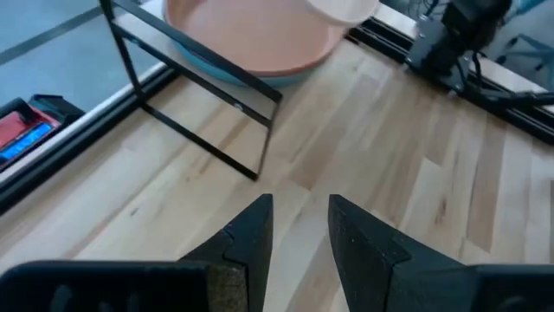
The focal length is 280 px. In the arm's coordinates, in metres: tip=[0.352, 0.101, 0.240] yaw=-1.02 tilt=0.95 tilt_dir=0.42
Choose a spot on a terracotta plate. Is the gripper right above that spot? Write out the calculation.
Terracotta plate: at (266, 34)
Spot straight below the gripper: (248, 296)
Offset right in the picture ≈ -0.009 m, after correcting for the viewing angle (in raw pixels, the point is right of the landing spot)
Offset up in the picture ≈ 0.247 m
Picture right, in the arm's axes = (cos(yaw), sin(yaw)) = (cos(-1.02), sin(-1.02)) = (0.523, -0.852)
Picture up, in the arm's axes = (-sin(yaw), cos(yaw)) = (0.852, 0.523)
Move = offset right × picture right + offset up × picture up = -0.009 × (0.523, -0.852) + 0.247 × (0.852, 0.523) = (0.206, 0.137) m
Goal = tip + move = (0.352, 0.101) + (0.206, 0.137) = (0.558, 0.238) m
Length of the move = √(0.206² + 0.137²) = 0.247 m
Lined up (within 0.02 m)? 0.247 ≥ 0.02, so no
